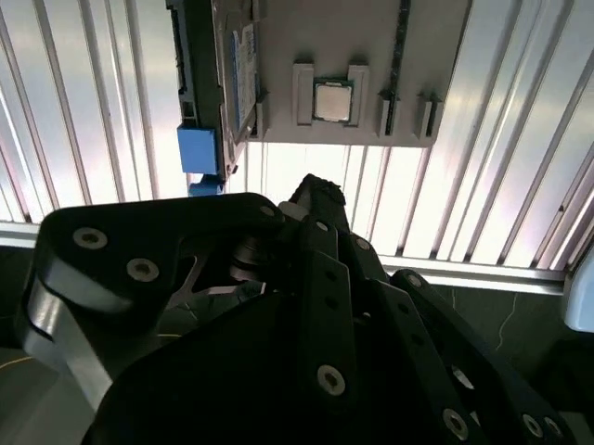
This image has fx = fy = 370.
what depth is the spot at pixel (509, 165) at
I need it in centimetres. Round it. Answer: 37 cm
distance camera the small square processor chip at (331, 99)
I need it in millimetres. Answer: 327 mm
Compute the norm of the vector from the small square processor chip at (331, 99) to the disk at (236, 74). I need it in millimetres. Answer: 123 mm
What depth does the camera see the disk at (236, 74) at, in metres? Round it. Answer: 0.23 m
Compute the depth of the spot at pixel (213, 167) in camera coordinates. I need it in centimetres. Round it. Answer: 21 cm
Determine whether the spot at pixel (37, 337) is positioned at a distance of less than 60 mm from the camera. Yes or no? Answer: no
